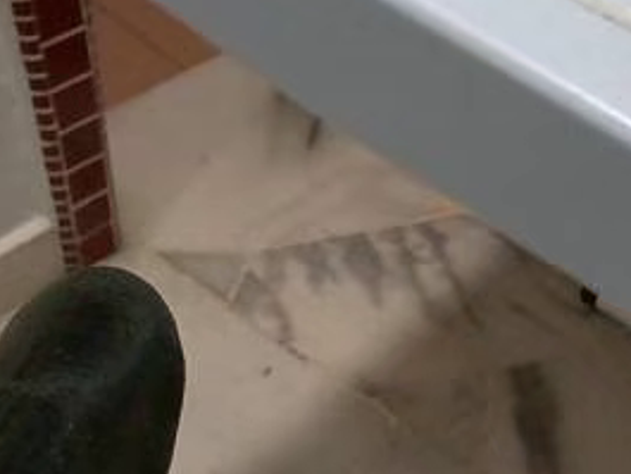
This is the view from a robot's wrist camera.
In camera coordinates, the point at (120, 303) has a depth of 95 millimetres.
The distance between the lens and the point at (517, 215) is 207 millimetres.
The point at (291, 344) lies at roughly 1005 millimetres from the camera.
The distance from the point at (82, 179) to the point at (120, 303) is 919 millimetres.
From the viewpoint of this photo, the point at (296, 186) is 1156 millimetres away.
